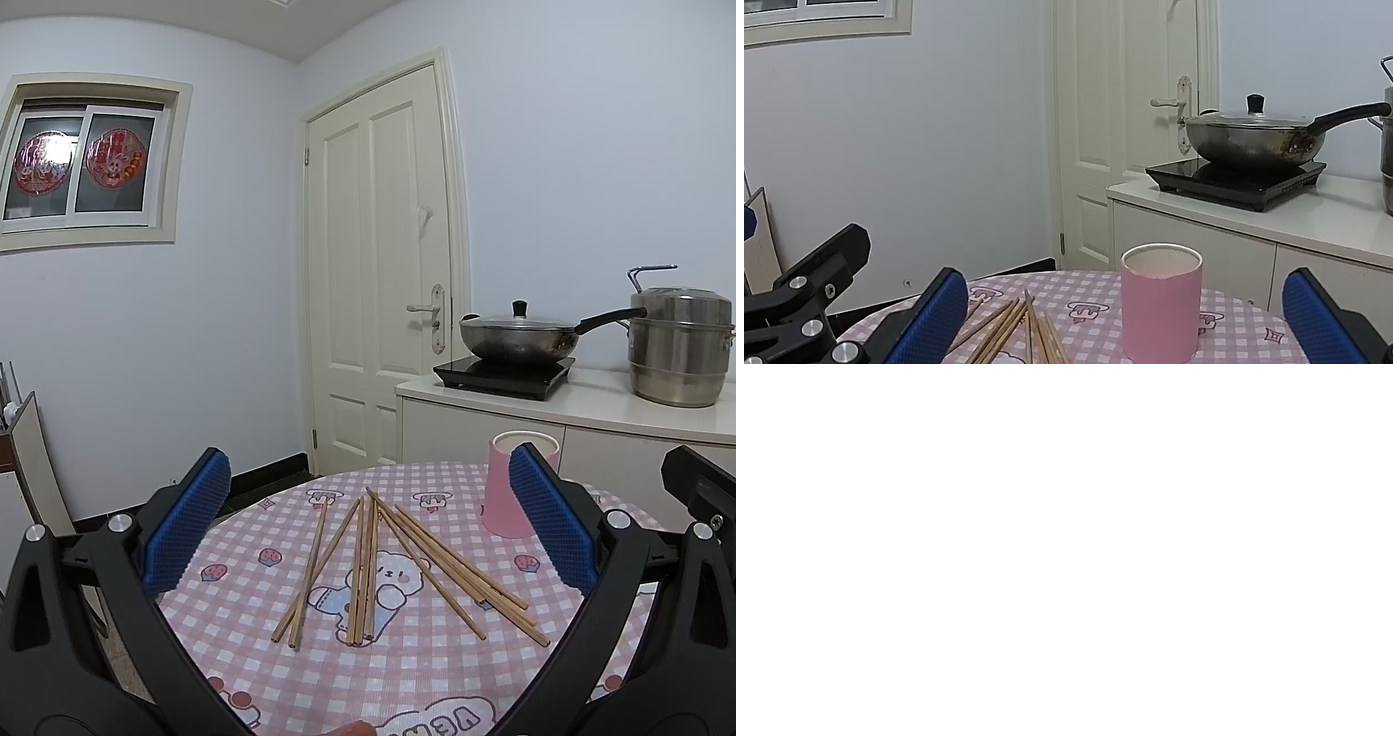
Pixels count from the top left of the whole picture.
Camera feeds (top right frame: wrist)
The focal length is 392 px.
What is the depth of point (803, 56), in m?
1.124
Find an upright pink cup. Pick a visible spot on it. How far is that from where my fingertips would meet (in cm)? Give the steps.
Where the fingertips would meet: pixel (1126, 268), depth ≈ 12.9 cm
Upright pink cup: pixel (1161, 307), depth ≈ 33.8 cm
Forward = object depth − fingertip depth = 33.8 − 12.9 = 20.9 cm
Right of the fingertips ≈ 3.4 cm
Down from the fingertips ≈ 9.7 cm
Distance = √(forward² + right² + down²) = √(20.9² + 3.4² + 9.7²) = 23.3 cm
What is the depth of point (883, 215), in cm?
142.6
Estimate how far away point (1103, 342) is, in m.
0.397
